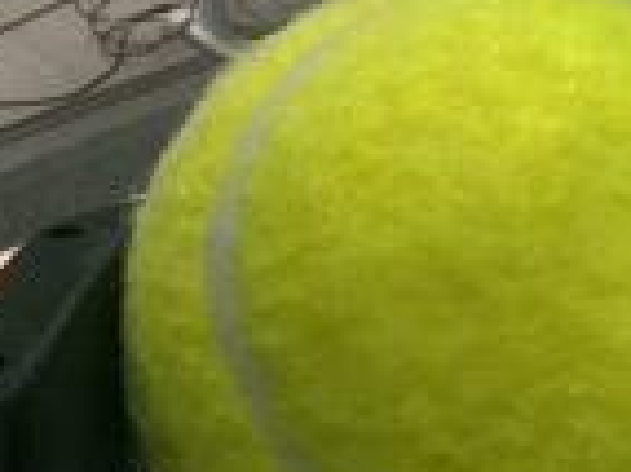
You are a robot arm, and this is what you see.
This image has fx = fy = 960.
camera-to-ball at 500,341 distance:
75 millimeters
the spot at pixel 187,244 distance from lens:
86 millimeters
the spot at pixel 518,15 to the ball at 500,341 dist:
29 millimeters
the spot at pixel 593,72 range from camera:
81 millimeters
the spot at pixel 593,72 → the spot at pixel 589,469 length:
33 millimeters
